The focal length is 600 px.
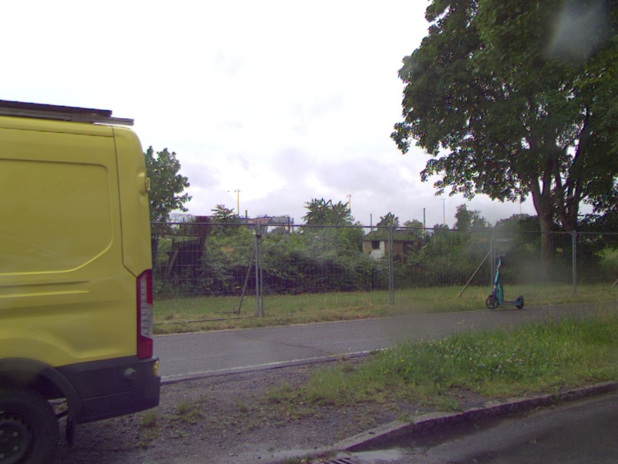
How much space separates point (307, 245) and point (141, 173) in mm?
20611

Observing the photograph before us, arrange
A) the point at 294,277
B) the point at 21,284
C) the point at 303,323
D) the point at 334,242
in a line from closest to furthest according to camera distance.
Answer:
the point at 21,284 → the point at 303,323 → the point at 294,277 → the point at 334,242

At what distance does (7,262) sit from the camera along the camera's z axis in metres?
3.73

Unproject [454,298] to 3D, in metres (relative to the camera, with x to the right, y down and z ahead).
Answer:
(3.31, 1.48, 14.30)

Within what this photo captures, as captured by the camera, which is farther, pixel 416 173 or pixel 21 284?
pixel 416 173

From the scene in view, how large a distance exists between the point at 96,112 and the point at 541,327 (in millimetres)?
7701

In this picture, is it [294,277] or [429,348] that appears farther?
[294,277]

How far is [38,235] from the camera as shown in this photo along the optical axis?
12.6 feet

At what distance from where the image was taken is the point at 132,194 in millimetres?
4250

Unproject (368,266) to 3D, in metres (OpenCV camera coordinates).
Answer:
(2.20, 1.28, 23.17)

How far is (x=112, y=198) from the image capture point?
4.14 meters

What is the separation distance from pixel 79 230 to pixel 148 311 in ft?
2.36

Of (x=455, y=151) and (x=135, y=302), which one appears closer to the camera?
(x=135, y=302)

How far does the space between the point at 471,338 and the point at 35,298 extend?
6.32 meters

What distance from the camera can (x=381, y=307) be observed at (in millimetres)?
12945

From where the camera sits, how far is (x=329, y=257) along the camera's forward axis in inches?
889

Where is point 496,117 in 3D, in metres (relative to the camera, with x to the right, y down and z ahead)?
(7.41, -4.40, 24.82)

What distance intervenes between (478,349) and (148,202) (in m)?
5.38

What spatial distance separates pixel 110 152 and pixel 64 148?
1.04 feet

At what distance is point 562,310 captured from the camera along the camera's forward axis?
10.6m

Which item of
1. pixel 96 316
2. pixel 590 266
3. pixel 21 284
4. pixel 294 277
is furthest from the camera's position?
pixel 590 266

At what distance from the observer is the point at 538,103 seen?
24370 millimetres

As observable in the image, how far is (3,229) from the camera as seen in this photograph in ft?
12.2
